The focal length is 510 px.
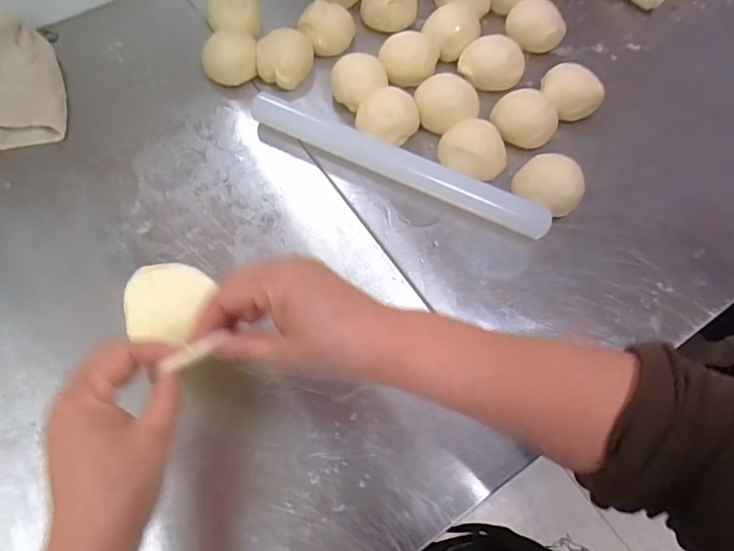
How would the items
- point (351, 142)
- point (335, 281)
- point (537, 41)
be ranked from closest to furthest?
point (335, 281) → point (351, 142) → point (537, 41)

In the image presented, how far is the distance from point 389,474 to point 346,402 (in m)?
0.066

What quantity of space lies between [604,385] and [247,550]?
27.9cm

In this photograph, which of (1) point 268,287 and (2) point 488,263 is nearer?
(1) point 268,287

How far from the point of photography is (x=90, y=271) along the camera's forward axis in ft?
1.534

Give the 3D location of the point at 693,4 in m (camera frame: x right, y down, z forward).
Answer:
(0.416, -0.345, 0.648)

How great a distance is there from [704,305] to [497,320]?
18.8cm

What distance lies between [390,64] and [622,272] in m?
0.323

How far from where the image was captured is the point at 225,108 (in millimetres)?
560

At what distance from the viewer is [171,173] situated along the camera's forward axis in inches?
20.40

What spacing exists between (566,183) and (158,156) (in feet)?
1.337

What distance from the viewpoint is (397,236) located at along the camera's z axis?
1.605 feet

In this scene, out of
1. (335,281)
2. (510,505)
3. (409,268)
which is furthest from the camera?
(510,505)

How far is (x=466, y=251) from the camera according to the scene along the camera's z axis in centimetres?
48.6

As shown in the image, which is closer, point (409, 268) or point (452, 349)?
point (452, 349)

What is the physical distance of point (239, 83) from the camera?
567mm

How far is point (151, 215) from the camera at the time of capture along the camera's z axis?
49.7cm

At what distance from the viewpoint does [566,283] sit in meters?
0.473

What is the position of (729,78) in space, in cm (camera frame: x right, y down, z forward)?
(42.4, -23.0, 59.5)

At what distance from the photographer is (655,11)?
636 mm

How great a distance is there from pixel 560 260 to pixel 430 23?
1.022ft

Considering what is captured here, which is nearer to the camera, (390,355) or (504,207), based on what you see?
(390,355)

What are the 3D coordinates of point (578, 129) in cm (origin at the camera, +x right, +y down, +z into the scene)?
(23.0, -15.9, 55.3)
